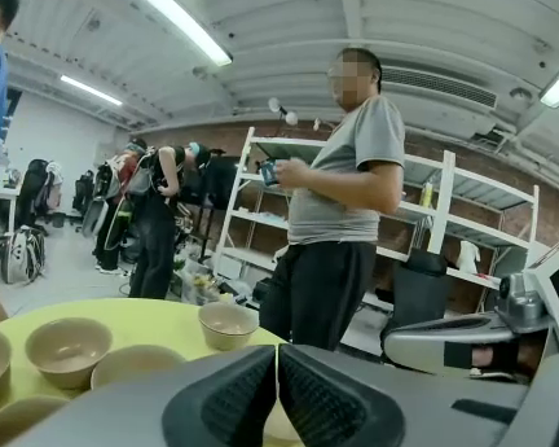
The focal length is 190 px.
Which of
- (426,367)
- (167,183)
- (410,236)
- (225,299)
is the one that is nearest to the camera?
(426,367)

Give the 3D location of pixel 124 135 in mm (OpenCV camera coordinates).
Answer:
(-4445, -2699, 4680)

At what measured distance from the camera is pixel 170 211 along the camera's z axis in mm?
1308

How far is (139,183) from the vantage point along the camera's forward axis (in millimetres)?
1210

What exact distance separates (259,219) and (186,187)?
1.538 metres

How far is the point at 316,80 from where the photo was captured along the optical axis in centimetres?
241.7

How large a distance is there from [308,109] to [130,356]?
3.218m

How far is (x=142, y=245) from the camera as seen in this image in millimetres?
1331

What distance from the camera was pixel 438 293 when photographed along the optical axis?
1270 mm

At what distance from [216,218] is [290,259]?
244.8cm

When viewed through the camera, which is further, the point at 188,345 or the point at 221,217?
the point at 221,217

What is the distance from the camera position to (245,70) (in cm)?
248.1

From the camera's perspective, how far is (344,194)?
52.8cm

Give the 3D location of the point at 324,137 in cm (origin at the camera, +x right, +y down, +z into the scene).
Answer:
(63.2, -122.7, 271.0)

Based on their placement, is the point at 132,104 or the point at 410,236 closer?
the point at 410,236

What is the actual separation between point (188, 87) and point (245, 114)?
48.33 inches

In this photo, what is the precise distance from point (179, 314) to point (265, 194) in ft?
8.255

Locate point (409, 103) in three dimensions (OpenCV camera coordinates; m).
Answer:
(1.422, -1.366, 1.815)

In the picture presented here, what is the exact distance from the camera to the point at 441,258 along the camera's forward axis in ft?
4.449

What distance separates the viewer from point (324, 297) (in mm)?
590

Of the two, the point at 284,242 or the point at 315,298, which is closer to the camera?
the point at 315,298

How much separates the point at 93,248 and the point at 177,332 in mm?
3444

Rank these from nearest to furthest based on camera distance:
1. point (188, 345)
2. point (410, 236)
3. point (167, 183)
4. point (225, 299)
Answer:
point (188, 345)
point (167, 183)
point (225, 299)
point (410, 236)
